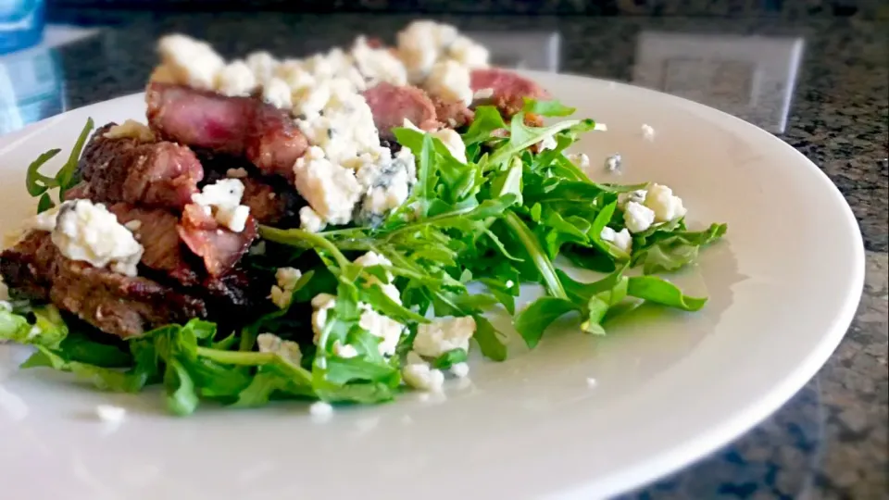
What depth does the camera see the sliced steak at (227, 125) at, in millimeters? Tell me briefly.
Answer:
That's 371mm.
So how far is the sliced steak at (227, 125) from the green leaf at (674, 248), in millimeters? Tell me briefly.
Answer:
That's roughly 139mm.
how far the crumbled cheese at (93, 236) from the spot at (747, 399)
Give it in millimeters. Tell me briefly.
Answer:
Straight line: 176mm.
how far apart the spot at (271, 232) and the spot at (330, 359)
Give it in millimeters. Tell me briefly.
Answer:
About 52mm apart.
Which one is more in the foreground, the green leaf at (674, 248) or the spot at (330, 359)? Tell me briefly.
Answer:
The spot at (330, 359), I think.
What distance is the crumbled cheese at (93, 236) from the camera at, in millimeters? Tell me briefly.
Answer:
Close to 337mm.
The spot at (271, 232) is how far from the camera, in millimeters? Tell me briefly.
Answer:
Depth: 357mm.
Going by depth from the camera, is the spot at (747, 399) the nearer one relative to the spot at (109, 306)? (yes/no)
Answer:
Yes
